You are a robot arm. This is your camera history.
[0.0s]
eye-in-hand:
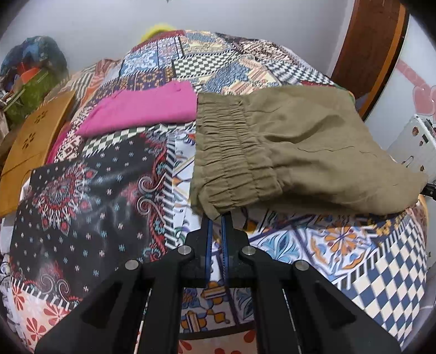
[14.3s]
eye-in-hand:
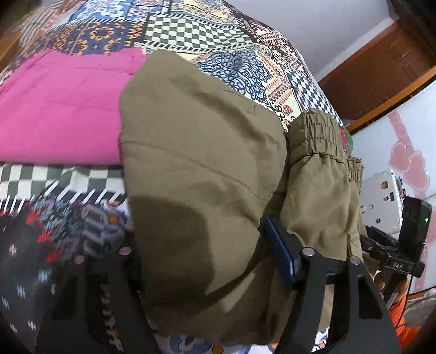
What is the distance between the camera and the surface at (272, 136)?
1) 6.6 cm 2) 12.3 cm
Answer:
2
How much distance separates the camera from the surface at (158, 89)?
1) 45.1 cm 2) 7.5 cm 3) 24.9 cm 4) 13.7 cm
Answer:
2
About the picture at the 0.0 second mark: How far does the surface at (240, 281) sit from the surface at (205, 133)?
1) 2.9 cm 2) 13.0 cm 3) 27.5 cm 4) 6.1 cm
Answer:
2
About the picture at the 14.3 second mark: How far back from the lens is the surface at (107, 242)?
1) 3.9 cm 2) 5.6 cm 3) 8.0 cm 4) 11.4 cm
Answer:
3
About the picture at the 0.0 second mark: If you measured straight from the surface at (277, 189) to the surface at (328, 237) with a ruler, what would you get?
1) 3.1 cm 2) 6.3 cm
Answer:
2
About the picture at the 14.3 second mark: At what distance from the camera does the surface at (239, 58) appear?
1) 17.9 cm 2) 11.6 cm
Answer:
1
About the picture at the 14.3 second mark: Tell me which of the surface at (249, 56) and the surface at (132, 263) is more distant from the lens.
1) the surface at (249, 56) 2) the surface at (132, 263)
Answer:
1
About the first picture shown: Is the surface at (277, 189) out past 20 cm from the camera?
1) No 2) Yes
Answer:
1
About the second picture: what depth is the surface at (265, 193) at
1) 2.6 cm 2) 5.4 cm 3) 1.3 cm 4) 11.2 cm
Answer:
4
